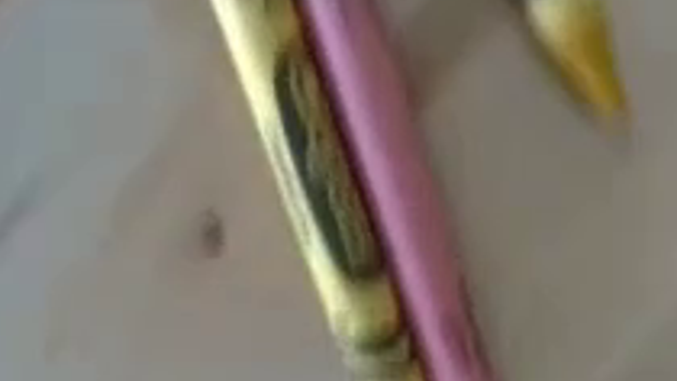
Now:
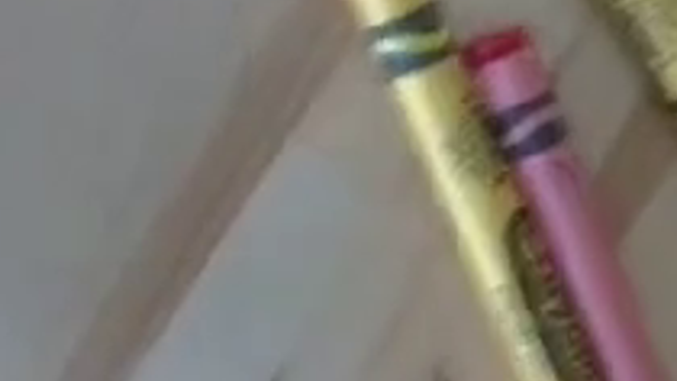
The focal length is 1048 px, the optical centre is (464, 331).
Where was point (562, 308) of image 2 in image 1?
[338, 158]
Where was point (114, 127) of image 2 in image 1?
out of view
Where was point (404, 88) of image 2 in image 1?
out of view
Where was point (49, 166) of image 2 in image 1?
out of view
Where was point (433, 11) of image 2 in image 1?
out of view
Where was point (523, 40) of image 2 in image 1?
out of view
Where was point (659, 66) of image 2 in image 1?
out of view
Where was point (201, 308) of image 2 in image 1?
out of view
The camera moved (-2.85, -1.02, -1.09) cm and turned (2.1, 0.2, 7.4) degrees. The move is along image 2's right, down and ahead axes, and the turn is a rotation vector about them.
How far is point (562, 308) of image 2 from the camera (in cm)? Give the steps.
In image 1: (338, 158)
Lens distortion: small
Without the rotation = (338, 158) rotated by (-2.1, -0.2, -7.4) degrees = (316, 215)
Disparity in x = 316 − 562 = -246 px
Pixels from centre = 316 − 464 = -148 px
Depth = (focal length × move right − pixels from centre × move ahead) / disparity = (1048 × (-2.85) − (-148) × (-1.09)) / (-246) = (-2986.8 − 161.32) / (-246) = -3148.12 / (-246) = 12.8 cm
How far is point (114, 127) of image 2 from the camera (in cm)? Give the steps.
In image 1: out of view, so can't triangulate
Depth ≈ 11.7 cm
